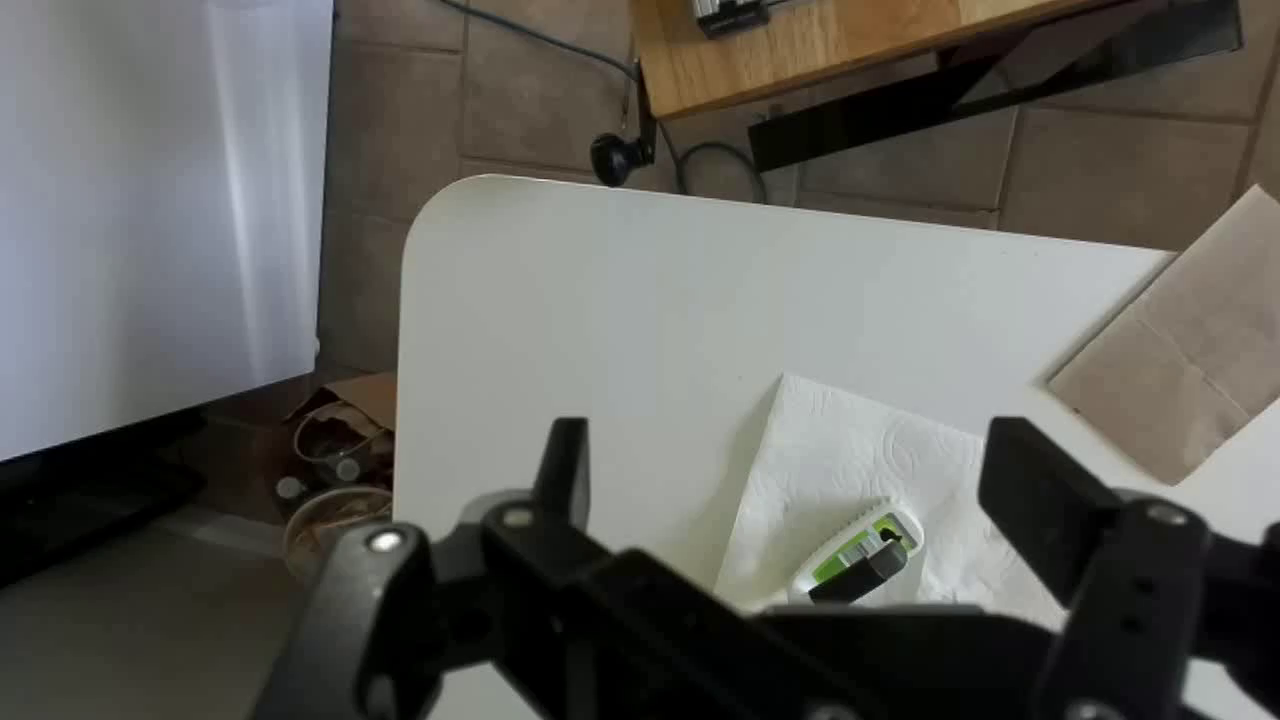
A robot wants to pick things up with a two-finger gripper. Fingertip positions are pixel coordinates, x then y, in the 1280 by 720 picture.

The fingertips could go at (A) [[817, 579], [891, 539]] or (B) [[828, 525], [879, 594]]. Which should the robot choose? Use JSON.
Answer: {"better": "B", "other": "too_narrow"}

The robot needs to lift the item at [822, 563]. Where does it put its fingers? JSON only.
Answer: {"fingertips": [[834, 513], [872, 601]]}

